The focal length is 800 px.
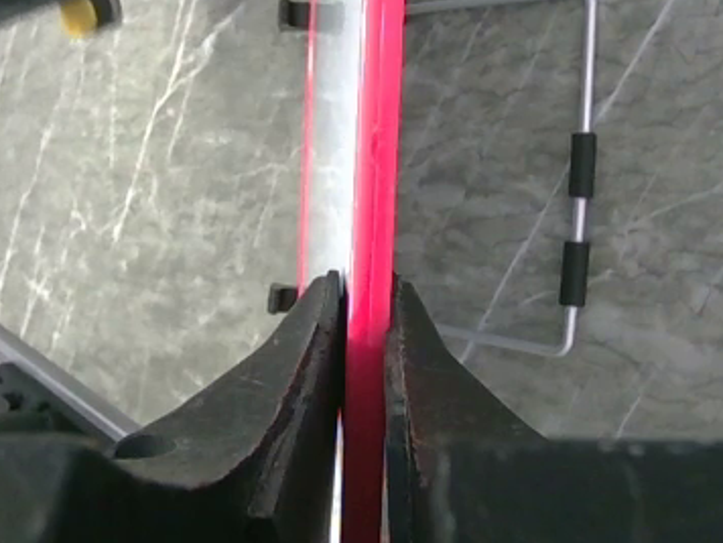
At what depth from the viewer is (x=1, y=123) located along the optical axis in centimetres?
70.3

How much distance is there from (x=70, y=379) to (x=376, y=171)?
1.947ft

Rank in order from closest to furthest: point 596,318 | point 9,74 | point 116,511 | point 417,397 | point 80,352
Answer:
point 116,511 < point 417,397 < point 596,318 < point 80,352 < point 9,74

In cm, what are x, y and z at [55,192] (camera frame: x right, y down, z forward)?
(-24.2, -6.4, 63.8)

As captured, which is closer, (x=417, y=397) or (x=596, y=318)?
(x=417, y=397)

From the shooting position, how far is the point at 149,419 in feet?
1.84

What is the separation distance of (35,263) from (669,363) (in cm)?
53.0

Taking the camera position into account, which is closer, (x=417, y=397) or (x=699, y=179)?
(x=417, y=397)

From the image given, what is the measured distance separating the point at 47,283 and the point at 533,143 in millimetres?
458

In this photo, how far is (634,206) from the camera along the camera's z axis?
30.8 centimetres

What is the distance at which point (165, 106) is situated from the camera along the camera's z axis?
1.727ft

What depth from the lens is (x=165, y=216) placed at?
0.53m

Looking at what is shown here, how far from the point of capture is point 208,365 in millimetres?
508

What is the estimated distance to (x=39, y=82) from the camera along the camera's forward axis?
0.65 meters

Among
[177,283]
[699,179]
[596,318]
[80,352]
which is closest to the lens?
[699,179]

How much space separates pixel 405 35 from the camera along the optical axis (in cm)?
38.1

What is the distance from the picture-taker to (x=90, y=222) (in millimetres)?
601

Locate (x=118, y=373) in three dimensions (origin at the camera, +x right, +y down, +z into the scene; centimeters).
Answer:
(-17.3, 7.1, 58.5)

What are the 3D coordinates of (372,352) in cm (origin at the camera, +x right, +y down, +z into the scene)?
(0.2, 1.0, 10.5)

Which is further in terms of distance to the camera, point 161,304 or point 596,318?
point 161,304

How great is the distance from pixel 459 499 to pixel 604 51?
0.31m

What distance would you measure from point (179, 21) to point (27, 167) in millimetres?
239

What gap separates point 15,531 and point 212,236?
1.550 ft
